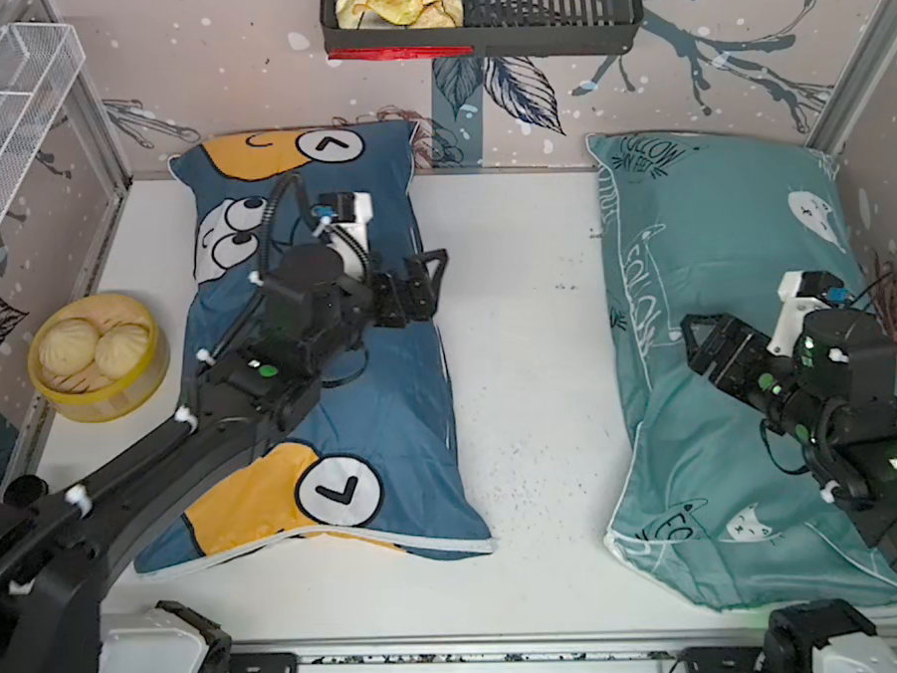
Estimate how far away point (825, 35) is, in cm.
108.0
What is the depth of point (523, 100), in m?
1.18
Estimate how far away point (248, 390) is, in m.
0.59
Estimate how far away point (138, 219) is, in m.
1.20
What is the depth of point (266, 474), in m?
0.81
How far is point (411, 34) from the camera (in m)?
0.90
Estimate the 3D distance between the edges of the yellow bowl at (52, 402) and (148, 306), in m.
0.17
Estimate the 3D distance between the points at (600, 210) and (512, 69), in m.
0.27
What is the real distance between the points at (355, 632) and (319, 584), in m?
0.07
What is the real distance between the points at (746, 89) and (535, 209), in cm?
39.1
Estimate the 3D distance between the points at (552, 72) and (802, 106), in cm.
42.2
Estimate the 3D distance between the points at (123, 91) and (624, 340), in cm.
85.8
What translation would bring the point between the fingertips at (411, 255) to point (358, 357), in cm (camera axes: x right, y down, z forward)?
-5.1, 10.0, -8.9
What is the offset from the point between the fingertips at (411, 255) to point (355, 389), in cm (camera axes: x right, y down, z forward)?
-5.4, 13.3, -8.6
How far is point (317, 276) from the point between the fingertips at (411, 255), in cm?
21.2
